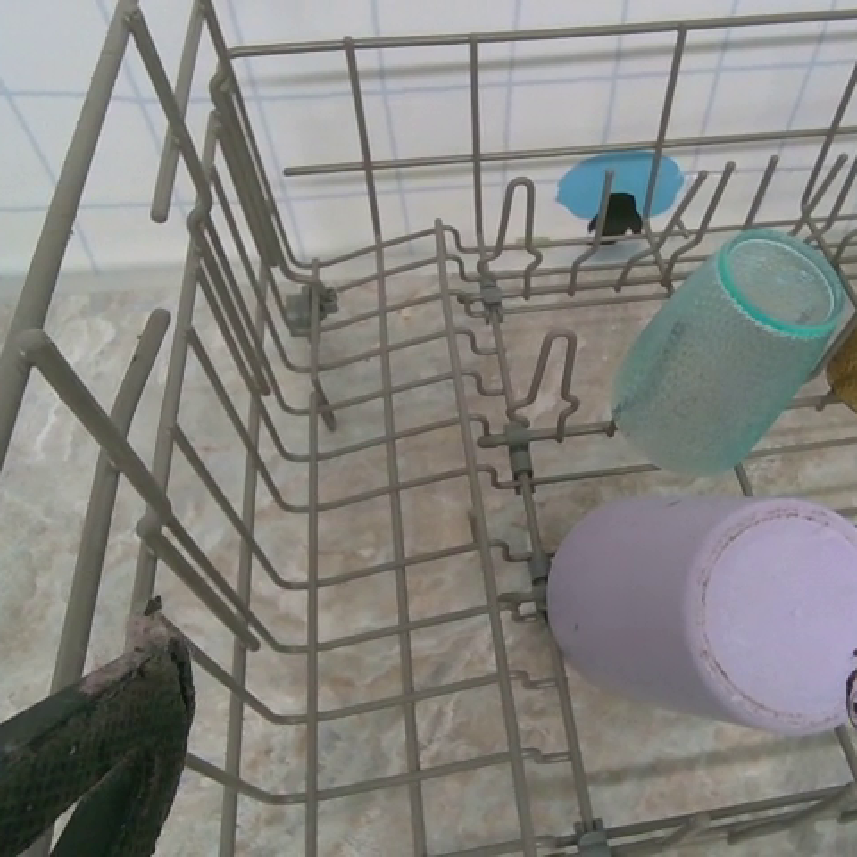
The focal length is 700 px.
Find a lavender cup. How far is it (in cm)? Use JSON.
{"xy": [725, 607], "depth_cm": 17.8}
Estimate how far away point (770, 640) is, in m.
0.177
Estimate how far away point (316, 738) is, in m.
0.307
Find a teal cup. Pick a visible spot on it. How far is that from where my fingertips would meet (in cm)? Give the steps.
Where the fingertips would meet: at (527, 672), depth: about 9.6 cm
Teal cup: at (725, 349), depth: about 27.4 cm
Ahead = object depth - fingertip depth = 27.4 - 9.6 = 17.8 cm
Right of the fingertips: about 8.0 cm
Down from the fingertips: about -6.5 cm
Distance = sqrt(ahead^2 + right^2 + down^2) = sqrt(17.8^2 + 8.0^2 + (-6.5)^2) = 20.6 cm
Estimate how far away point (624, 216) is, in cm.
51.8
